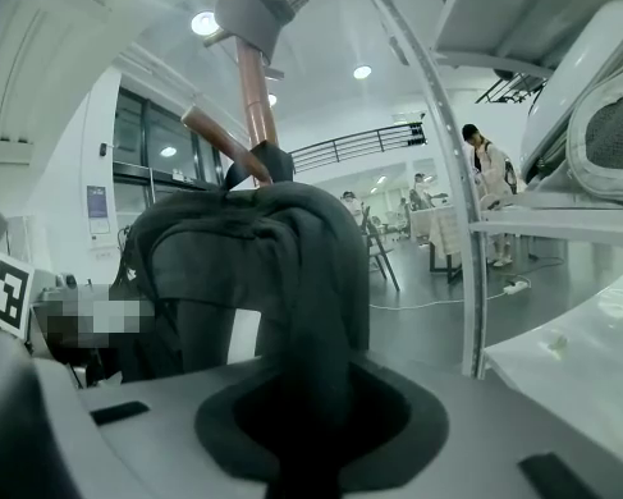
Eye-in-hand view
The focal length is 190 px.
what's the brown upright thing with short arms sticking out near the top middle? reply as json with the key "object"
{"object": "wooden pole with pegs"}
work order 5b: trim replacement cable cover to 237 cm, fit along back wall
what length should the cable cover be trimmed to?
237 cm
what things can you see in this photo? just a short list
dark fabric garment, wooden pole, people, ceiling lights, windows, folding chair, table
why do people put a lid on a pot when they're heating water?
the lid keeps the heat in, so the water boils faster.
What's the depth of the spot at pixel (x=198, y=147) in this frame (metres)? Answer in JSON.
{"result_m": 4.28}
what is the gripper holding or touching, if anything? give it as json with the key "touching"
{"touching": "dark fabric"}
